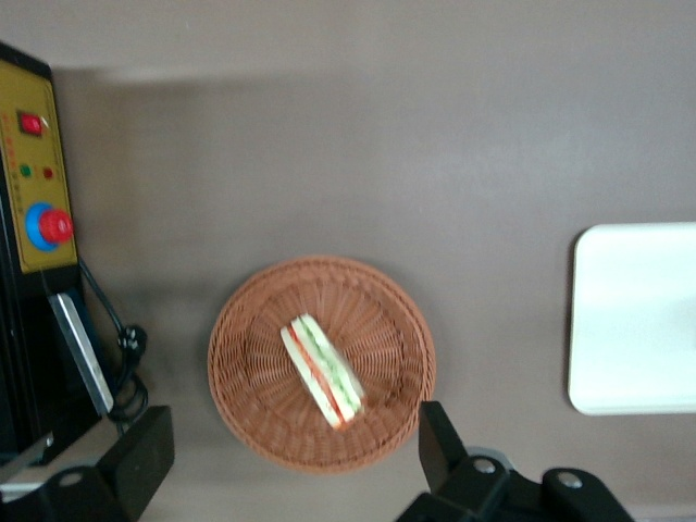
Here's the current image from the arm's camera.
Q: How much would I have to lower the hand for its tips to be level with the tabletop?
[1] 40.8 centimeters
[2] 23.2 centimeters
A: 1
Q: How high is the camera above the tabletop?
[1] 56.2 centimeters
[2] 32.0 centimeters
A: 1
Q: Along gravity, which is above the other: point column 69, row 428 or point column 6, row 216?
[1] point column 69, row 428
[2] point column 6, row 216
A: 2
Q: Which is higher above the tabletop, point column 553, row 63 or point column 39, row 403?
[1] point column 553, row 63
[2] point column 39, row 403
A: 2
